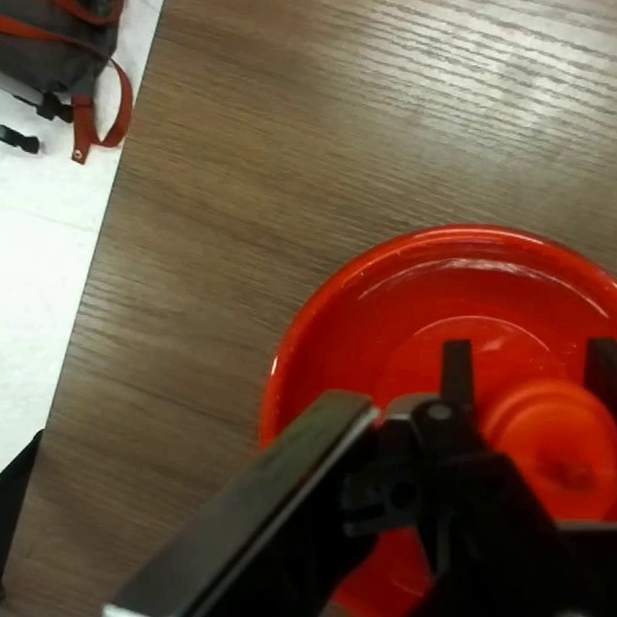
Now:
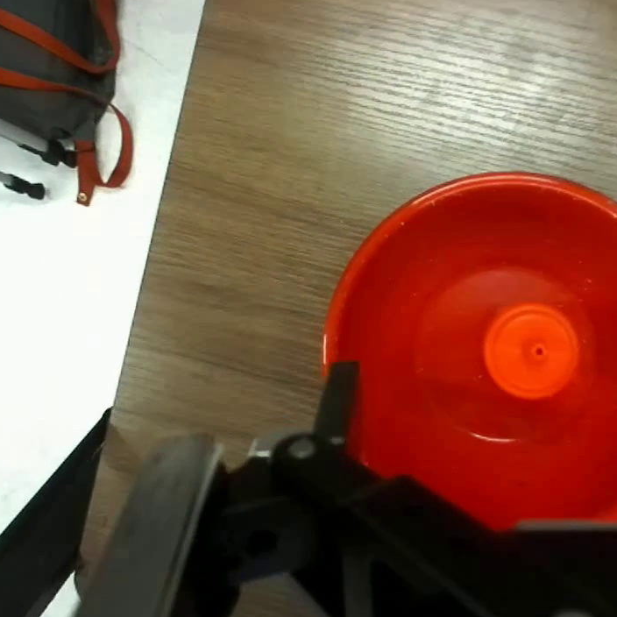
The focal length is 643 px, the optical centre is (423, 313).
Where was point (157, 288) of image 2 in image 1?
[97, 307]
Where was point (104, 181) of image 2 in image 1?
[101, 140]
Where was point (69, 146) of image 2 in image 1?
[66, 100]
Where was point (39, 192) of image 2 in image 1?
[34, 146]
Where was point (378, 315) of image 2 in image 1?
[331, 366]
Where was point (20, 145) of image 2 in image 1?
[14, 95]
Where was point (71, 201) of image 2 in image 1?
[66, 157]
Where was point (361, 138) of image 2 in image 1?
[332, 157]
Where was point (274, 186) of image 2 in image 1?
[232, 203]
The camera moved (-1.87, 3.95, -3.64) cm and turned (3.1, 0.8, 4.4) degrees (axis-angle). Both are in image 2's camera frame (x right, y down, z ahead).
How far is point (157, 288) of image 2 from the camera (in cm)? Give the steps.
Same point in image 1: (97, 307)
Lens distortion: small
Corrected for the turn = (97, 307) rotated by (-3.1, -0.8, -4.4) degrees = (87, 367)
Parallax in y = 367 - 288 = 79 px
Pixels from centre = 367 - 313 = 54 px
Depth = (focal length × move down - pixels from centre × move ahead) / parallax = (643 × 3.95 - 54 × (-3.64)) / 79 = (2539.85 - (-196.56)) / 79 = 2736.41 / 79 = 34.6 cm
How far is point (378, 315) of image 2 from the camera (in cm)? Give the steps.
Same point in image 1: (331, 366)
Lens distortion: small
Corrected for the turn = (331, 366) rotated by (-3.1, -0.8, -4.4) degrees = (327, 409)
Parallax in y = 409 - 315 = 94 px
Pixels from centre = 409 - 313 = 96 px
Depth = (focal length × move down - pixels from centre × move ahead) / parallax = (643 × 3.95 - 96 × (-3.64)) / 94 = (2539.85 - (-349.44)) / 94 = 2889.29 / 94 = 30.7 cm
